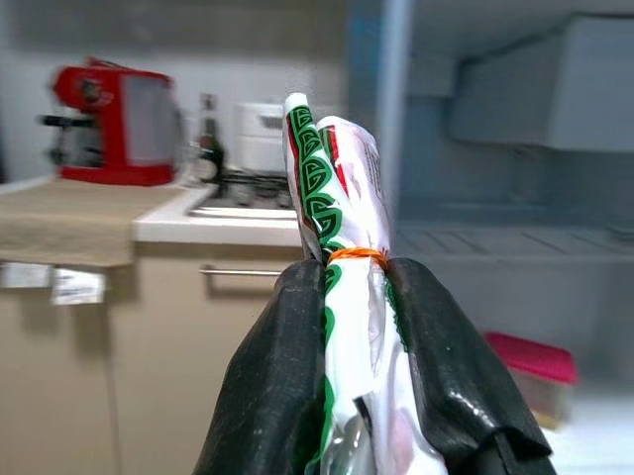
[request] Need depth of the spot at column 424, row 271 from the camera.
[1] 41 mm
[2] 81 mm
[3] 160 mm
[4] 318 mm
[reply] [2] 81 mm
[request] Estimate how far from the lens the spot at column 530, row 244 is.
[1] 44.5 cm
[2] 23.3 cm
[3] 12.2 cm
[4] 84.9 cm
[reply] [1] 44.5 cm
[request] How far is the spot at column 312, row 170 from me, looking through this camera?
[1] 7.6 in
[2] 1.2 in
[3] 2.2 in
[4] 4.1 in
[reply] [4] 4.1 in
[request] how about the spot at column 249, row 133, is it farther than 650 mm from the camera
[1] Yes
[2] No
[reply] [1] Yes
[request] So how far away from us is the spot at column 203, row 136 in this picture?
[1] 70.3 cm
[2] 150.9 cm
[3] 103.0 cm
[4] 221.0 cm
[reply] [3] 103.0 cm
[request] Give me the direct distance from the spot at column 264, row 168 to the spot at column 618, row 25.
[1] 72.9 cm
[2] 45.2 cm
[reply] [1] 72.9 cm
